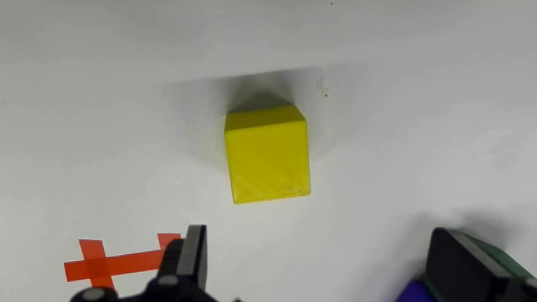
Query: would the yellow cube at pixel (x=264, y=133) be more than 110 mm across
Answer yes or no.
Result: no
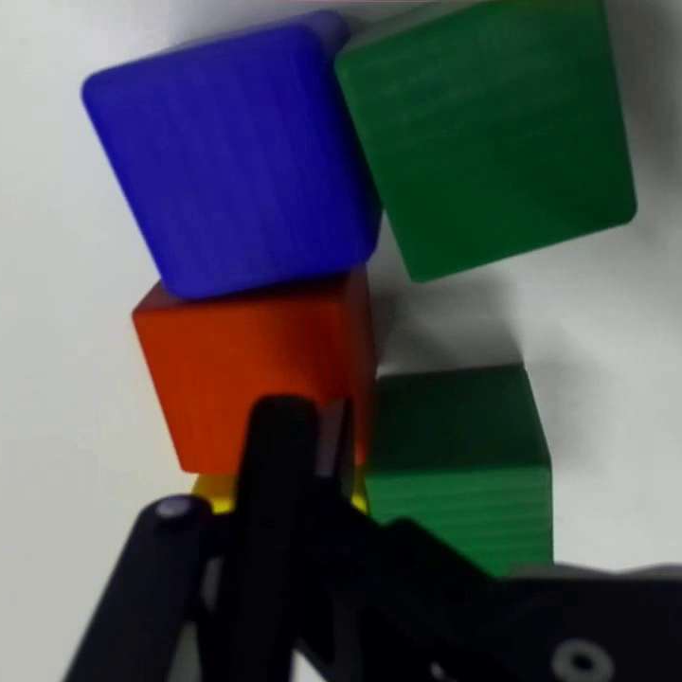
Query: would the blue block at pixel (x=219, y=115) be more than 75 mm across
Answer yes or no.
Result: no
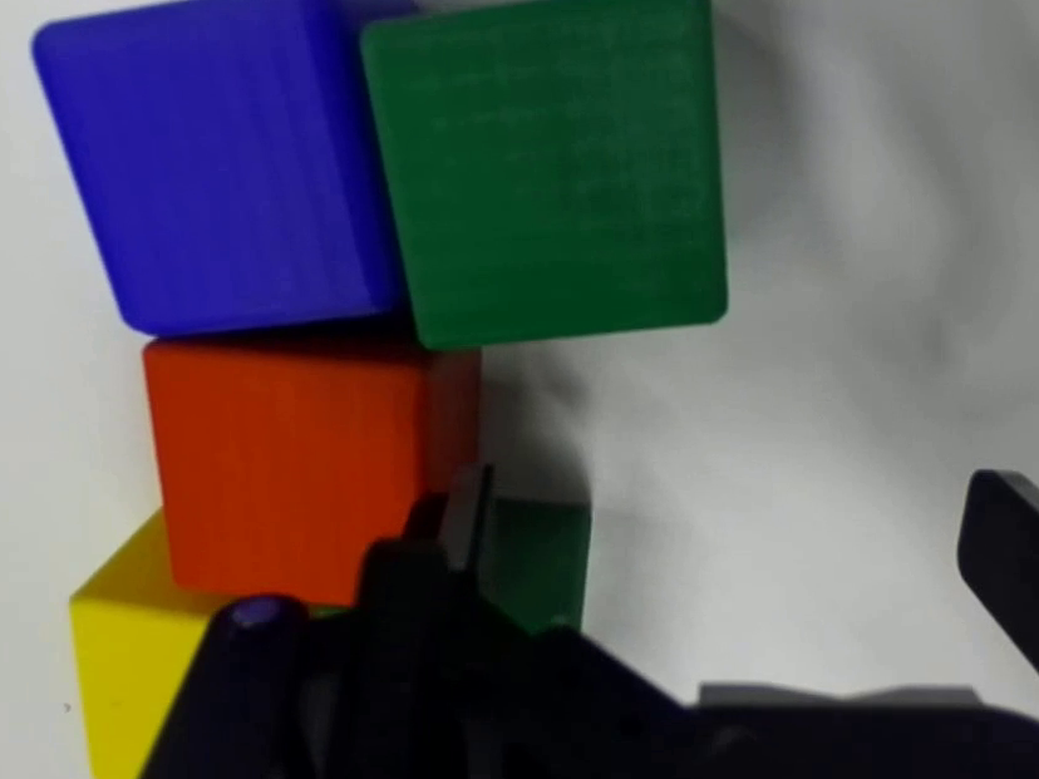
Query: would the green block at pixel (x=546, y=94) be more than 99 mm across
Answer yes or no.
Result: no
